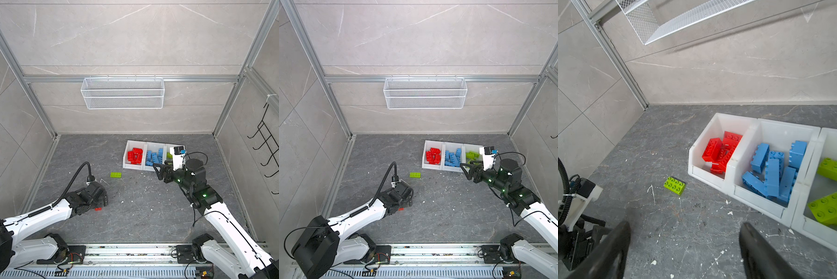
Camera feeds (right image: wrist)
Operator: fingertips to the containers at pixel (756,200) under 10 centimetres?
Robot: no
